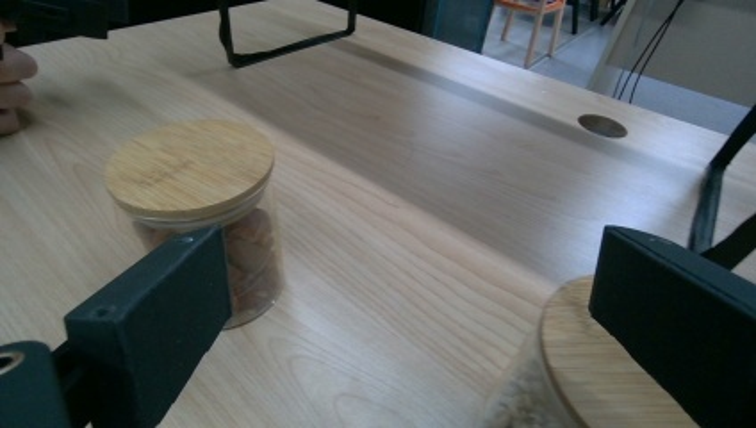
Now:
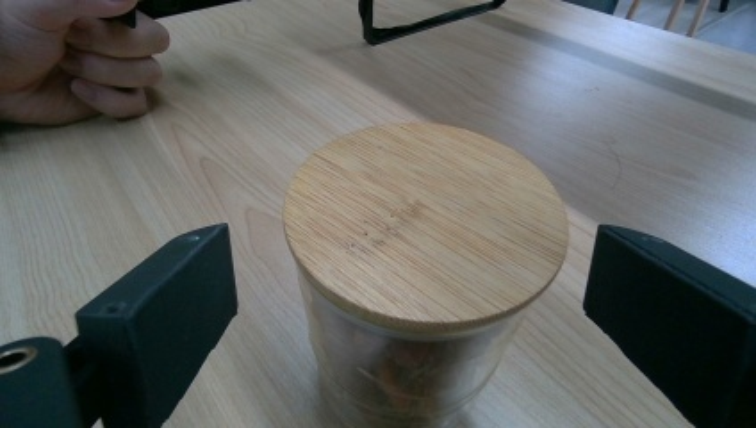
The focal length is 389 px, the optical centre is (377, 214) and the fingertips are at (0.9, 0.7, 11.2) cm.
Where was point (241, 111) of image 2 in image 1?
[112, 126]
